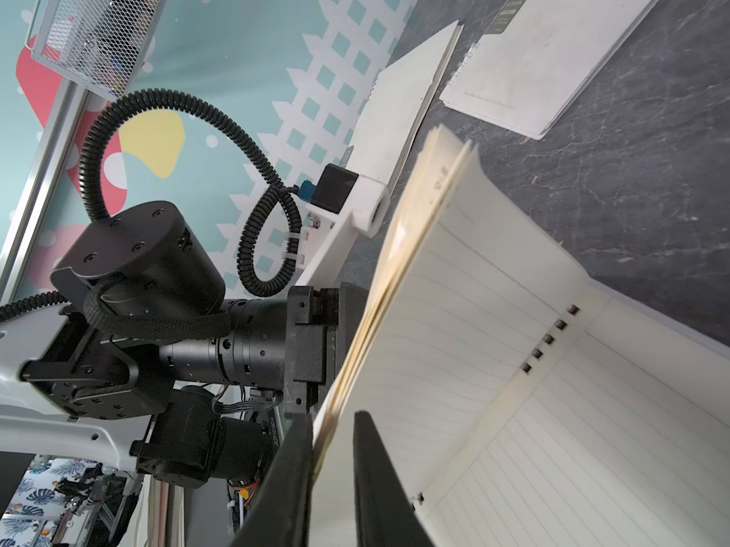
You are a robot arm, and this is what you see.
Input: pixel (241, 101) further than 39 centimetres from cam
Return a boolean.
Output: true
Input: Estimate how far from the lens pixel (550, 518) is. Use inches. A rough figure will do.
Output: about 6 inches
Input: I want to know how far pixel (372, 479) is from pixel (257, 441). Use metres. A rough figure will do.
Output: about 0.37 metres
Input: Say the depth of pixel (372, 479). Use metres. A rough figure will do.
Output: about 0.07 metres
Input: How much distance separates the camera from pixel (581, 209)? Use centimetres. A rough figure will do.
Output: about 19 centimetres
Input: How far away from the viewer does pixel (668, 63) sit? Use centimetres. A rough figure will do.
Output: about 18 centimetres
